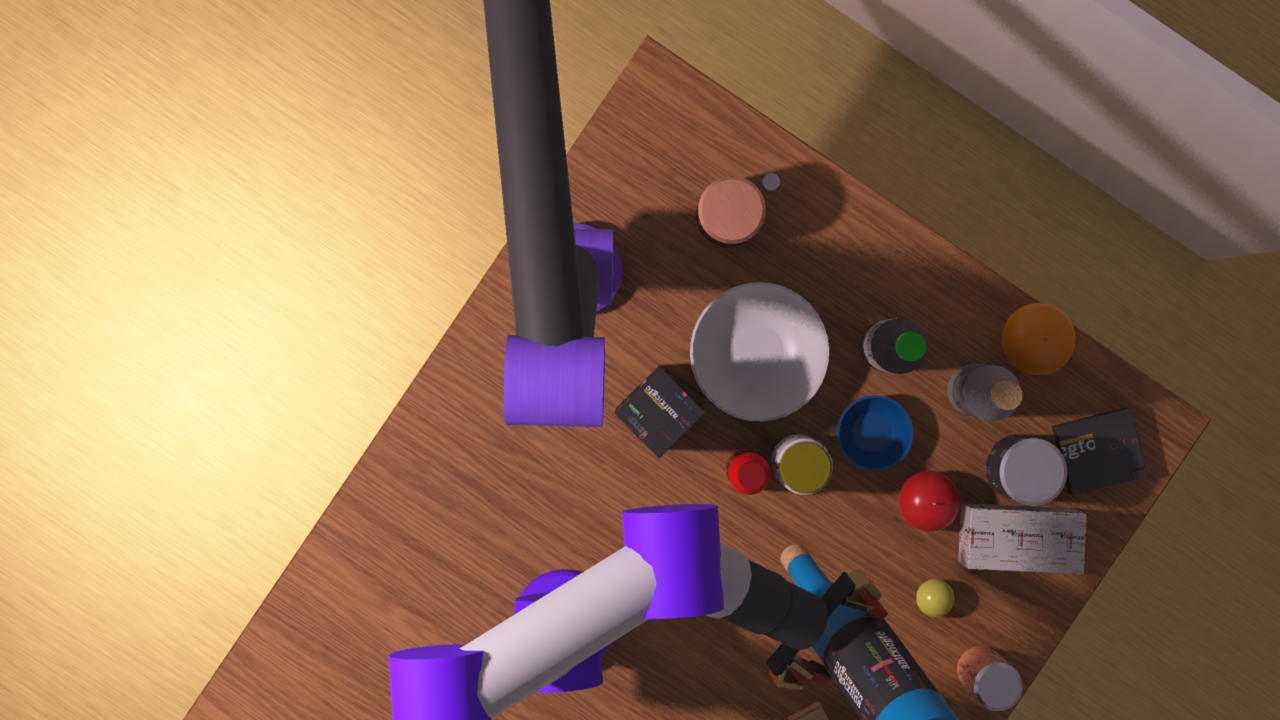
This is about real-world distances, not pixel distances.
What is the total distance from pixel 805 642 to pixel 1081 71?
0.824m

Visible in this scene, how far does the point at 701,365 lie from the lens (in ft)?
8.005

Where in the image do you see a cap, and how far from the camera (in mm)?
(771,182), 2458 mm

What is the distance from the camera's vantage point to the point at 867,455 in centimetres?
246.6

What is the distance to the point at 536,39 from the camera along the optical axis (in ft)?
6.476

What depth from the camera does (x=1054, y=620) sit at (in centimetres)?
247.5

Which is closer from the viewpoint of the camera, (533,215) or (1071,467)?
(533,215)

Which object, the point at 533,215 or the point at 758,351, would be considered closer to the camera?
the point at 533,215

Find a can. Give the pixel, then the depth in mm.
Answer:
(730, 211), 2361 mm

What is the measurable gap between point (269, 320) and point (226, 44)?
1.303 ft

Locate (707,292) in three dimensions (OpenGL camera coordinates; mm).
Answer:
(77, 77, -2472)

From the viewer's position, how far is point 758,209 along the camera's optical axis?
236.1cm

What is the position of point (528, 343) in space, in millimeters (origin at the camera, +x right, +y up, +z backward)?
(-99, 15, -1910)

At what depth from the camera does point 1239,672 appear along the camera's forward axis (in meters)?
3.081

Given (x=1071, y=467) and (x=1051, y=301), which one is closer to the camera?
(x=1071, y=467)

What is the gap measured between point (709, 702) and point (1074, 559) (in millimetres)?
445

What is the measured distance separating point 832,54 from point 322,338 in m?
0.831

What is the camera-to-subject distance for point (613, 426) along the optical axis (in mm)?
2473

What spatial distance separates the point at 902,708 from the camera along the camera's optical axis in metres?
2.030
